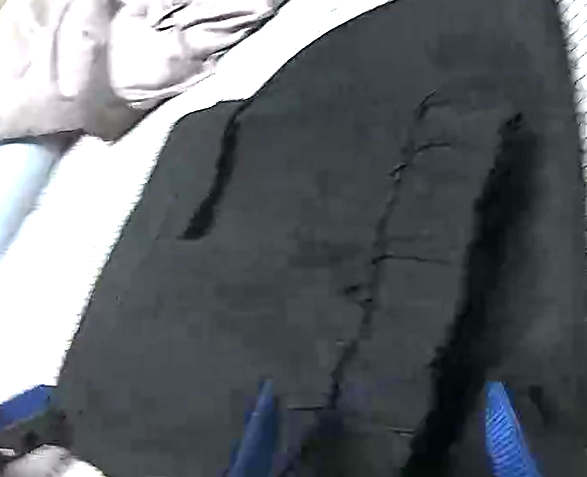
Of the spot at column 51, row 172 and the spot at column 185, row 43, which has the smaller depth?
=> the spot at column 185, row 43
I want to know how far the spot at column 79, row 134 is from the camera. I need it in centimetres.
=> 87.4 centimetres
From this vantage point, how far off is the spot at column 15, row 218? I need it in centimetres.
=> 81.1 centimetres
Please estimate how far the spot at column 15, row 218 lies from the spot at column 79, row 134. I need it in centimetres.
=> 17.9 centimetres
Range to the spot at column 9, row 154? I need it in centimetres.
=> 83.1 centimetres
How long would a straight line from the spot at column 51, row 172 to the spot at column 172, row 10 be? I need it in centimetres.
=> 39.2 centimetres
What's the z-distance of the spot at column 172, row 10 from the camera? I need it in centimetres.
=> 62.3 centimetres
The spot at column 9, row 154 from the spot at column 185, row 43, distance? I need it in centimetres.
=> 43.8 centimetres
